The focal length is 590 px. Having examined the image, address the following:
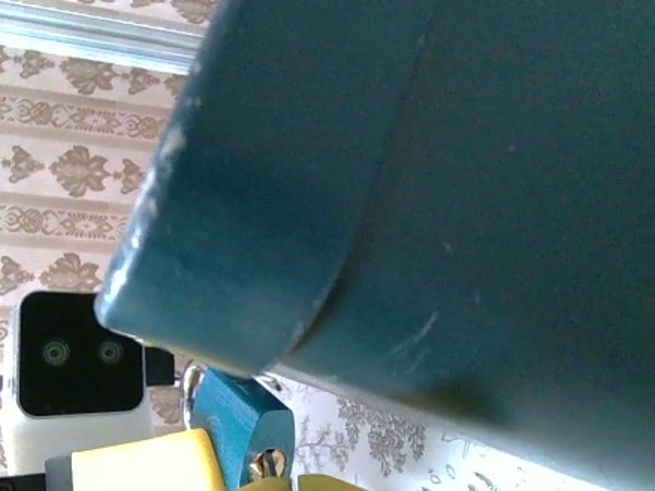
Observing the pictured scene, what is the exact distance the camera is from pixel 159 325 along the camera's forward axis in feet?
0.21

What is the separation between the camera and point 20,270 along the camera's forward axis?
2.268 feet

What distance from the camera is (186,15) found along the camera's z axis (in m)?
0.76

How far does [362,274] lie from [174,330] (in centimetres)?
2.2

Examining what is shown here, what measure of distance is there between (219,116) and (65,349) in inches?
6.24

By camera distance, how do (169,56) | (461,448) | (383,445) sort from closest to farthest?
(461,448)
(383,445)
(169,56)

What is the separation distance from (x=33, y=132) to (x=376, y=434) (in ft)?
2.20

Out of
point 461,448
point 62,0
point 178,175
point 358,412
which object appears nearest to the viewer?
point 178,175

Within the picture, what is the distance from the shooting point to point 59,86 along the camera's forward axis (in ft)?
2.47

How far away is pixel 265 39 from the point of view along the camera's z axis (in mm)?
59

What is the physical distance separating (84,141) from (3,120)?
0.10 m

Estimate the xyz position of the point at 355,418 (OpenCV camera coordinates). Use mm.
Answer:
(12, 77, 256)

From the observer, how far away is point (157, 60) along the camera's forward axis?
79.2 cm

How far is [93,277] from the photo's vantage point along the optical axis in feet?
2.36

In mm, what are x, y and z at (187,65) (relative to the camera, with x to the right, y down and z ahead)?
(-193, -247, 806)

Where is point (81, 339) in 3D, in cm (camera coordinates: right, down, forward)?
(-8.4, 3.2, 19.1)

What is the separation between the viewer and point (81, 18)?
2.443 feet

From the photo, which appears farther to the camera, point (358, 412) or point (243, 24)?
point (358, 412)

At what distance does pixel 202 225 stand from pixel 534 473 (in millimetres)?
130

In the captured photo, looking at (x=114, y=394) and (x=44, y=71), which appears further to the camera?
(x=44, y=71)

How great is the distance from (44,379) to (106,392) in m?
0.02

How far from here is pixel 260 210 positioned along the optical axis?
0.06 m
